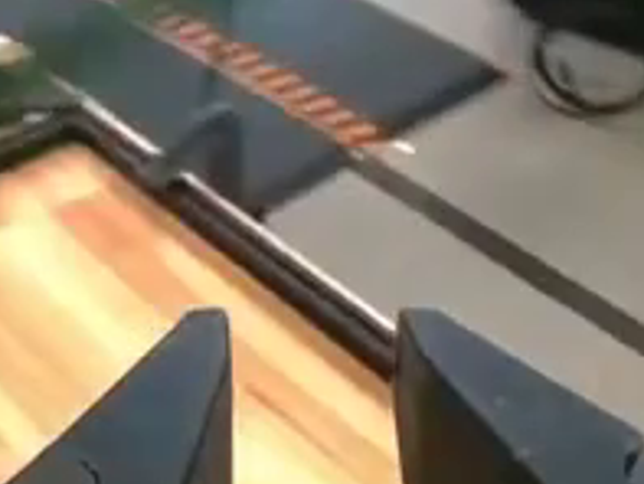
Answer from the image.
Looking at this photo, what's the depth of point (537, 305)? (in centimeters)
202.2 cm
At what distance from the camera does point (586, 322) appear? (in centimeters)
199.7 cm
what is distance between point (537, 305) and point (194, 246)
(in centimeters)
137.7 cm
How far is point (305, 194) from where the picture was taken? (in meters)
2.201 m
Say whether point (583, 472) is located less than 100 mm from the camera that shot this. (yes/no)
yes
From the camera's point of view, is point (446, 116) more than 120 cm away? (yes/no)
yes
